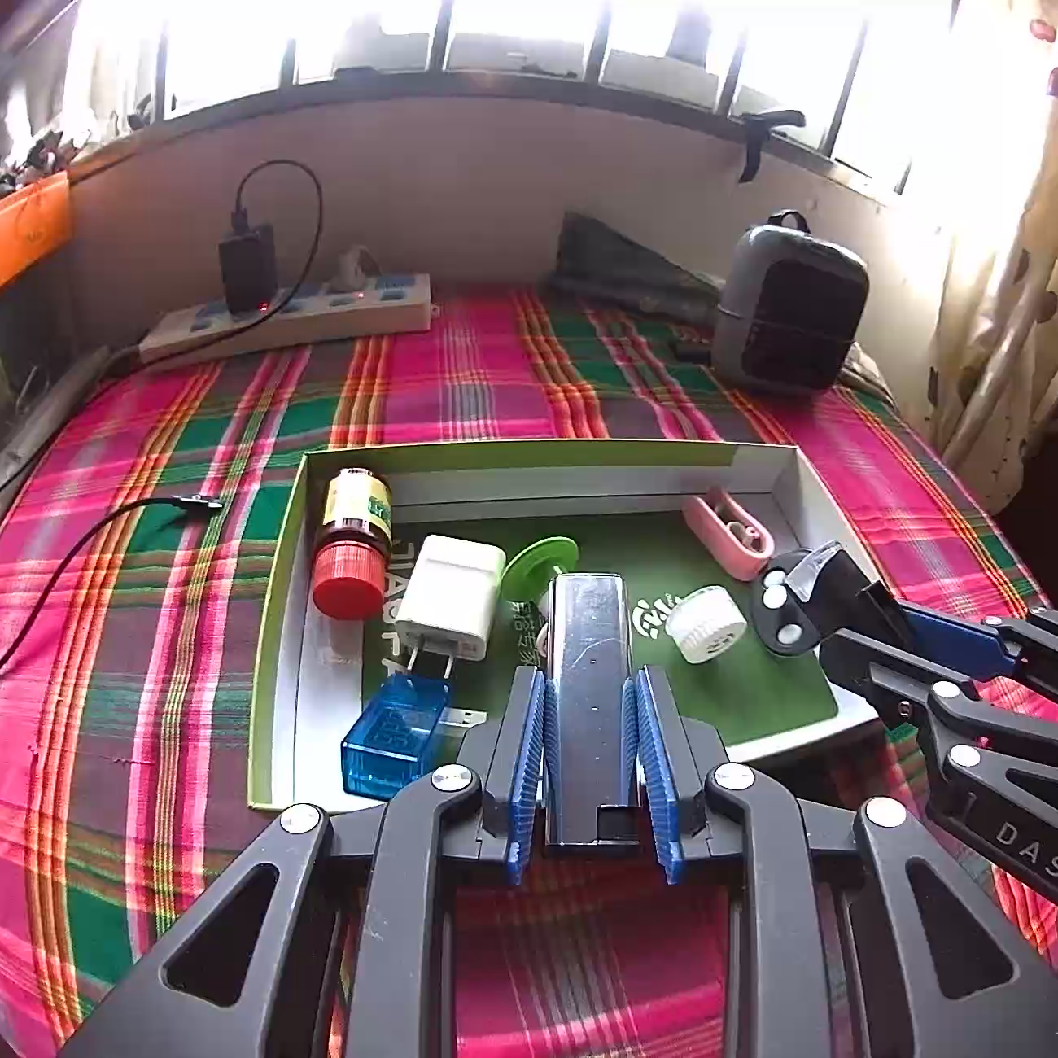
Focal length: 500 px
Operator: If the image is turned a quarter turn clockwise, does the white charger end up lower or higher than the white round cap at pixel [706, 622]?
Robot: higher
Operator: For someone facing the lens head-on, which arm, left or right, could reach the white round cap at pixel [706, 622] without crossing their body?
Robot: left
